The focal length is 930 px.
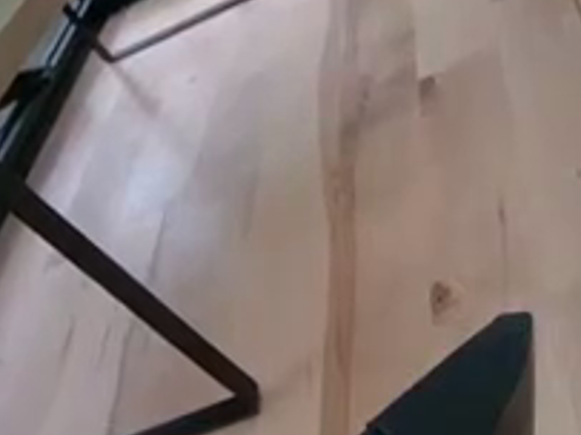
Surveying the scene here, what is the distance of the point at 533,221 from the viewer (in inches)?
12.99

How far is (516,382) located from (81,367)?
0.37m

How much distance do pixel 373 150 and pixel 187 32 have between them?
29.2cm

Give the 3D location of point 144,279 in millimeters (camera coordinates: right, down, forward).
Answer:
(-64, 28, 466)

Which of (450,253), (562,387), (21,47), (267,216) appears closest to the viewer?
(562,387)

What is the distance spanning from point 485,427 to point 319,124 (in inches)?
16.10

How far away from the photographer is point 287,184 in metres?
0.45

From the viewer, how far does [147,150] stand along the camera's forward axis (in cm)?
56.9

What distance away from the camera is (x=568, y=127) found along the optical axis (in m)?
0.36

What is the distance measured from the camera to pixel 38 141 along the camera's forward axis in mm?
666

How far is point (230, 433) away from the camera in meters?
0.35

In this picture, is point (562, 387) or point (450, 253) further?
point (450, 253)

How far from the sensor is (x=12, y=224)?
595mm

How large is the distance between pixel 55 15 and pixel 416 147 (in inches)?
6.09

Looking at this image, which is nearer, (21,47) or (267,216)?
(21,47)

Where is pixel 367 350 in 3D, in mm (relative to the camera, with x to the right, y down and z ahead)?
(28, 47, 334)

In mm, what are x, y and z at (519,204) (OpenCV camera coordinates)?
(85, -5, 341)

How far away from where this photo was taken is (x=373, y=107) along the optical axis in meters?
0.46

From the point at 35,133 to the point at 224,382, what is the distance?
0.37 metres

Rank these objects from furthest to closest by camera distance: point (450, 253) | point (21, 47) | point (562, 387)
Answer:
point (450, 253) > point (21, 47) > point (562, 387)

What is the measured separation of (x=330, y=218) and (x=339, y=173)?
33 millimetres

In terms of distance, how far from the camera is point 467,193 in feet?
1.20

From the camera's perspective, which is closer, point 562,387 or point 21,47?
point 562,387
